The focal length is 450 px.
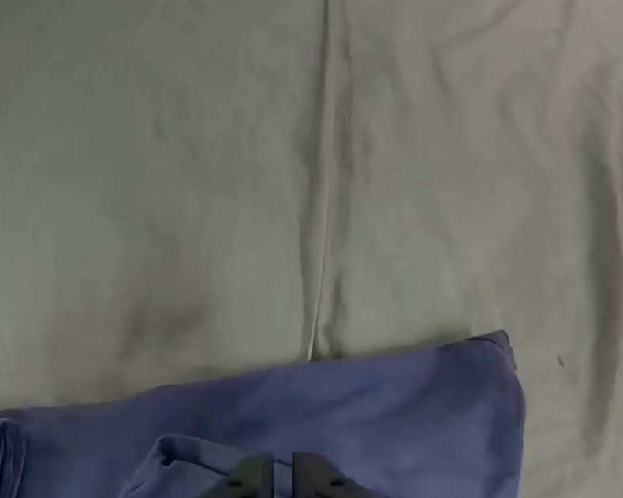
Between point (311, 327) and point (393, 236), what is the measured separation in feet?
0.226

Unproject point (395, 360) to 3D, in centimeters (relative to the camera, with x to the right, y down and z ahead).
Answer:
(3.8, 4.9, 19.2)

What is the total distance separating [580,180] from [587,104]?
8.9 centimetres

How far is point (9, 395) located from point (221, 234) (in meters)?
0.160

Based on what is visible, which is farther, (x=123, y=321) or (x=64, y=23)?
(x=64, y=23)

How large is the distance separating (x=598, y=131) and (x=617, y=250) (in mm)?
106

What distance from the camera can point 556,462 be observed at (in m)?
0.168

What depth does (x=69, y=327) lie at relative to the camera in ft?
0.764

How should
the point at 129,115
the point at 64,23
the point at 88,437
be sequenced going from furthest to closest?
1. the point at 64,23
2. the point at 129,115
3. the point at 88,437

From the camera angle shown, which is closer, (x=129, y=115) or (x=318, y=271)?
(x=318, y=271)

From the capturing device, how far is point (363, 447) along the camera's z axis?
16.2 centimetres

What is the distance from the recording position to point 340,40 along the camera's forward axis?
0.363 metres

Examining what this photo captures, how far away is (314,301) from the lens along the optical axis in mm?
226

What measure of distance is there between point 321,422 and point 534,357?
0.358 feet

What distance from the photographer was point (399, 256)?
0.775 feet

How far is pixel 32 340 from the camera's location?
23.1 centimetres

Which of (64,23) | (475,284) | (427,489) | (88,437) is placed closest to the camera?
(427,489)

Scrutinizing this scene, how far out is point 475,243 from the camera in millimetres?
237

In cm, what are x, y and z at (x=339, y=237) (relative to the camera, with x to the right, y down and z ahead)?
(1.5, -0.6, 24.7)

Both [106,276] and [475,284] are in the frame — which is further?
[106,276]

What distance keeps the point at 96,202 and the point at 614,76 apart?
1.410 ft

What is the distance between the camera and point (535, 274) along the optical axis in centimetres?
22.2

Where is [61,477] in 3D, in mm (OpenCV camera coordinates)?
(-120, 110, 176)
